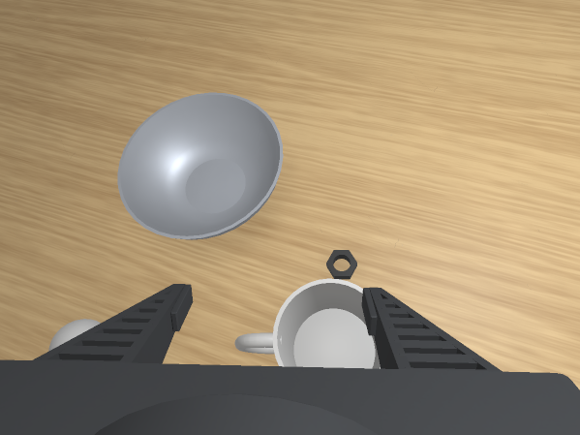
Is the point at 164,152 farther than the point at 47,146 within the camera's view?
No

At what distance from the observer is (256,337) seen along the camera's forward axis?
27.9cm

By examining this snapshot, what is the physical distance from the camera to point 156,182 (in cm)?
42.5

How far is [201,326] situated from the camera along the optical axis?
377 millimetres

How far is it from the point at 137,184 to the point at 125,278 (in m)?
0.098

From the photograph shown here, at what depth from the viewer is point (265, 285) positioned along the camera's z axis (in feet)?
1.264

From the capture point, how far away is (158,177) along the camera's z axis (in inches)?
16.85

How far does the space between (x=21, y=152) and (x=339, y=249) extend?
1.361ft

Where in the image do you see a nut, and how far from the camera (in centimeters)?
(344, 256), 37.7 centimeters

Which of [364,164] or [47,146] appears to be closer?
[364,164]

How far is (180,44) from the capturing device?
535 mm

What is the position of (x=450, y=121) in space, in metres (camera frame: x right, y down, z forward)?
(0.180, -0.107, 0.433)

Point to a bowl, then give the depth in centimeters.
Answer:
[200, 166], 44.6 centimeters

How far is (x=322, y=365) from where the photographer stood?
34.6cm

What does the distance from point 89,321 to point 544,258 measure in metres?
0.424

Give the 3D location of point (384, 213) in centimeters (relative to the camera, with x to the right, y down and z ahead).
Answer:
(9.8, -0.4, 40.0)

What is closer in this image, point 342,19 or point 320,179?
point 320,179

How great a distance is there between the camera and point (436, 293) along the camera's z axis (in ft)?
1.189

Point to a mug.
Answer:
(319, 329)

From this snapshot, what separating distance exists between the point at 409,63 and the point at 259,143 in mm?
215
